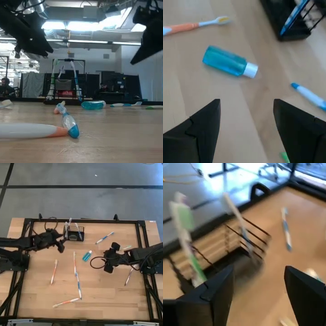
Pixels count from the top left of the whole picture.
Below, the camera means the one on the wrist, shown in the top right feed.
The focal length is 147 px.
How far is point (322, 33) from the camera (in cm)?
34.8
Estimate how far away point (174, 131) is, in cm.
6.1
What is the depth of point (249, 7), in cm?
33.1
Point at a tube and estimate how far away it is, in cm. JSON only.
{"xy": [229, 62], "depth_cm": 24.0}
